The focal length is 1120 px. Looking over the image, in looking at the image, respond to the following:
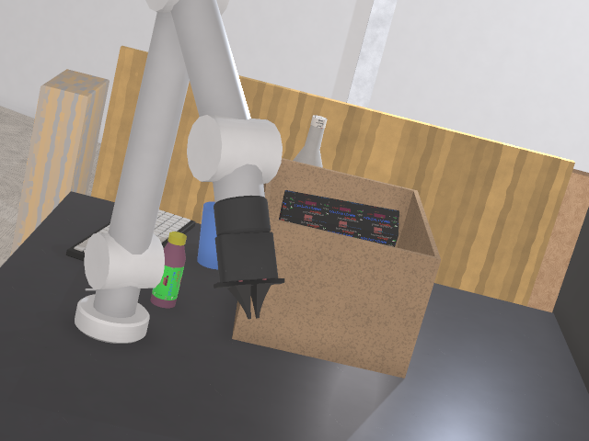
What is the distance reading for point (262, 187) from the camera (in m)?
1.480

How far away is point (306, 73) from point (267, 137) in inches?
128.22

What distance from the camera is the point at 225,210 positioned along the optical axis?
1.455 metres

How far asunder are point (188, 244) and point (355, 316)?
51.0 cm

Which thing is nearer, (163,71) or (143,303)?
(163,71)

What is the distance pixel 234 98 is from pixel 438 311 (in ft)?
2.904

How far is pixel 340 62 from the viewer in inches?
182.24

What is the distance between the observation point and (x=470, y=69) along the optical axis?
4.415 m

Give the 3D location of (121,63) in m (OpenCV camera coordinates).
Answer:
(-0.402, -0.366, 2.602)

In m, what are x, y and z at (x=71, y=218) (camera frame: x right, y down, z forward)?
(-0.444, -0.005, 2.219)

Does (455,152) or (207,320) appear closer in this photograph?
(207,320)

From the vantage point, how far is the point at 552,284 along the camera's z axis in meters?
3.966

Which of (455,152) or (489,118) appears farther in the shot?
(489,118)

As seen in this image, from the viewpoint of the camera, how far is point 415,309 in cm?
184.6

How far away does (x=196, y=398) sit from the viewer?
5.382 ft

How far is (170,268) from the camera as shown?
74.60 inches

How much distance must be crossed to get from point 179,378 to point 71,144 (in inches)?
70.06
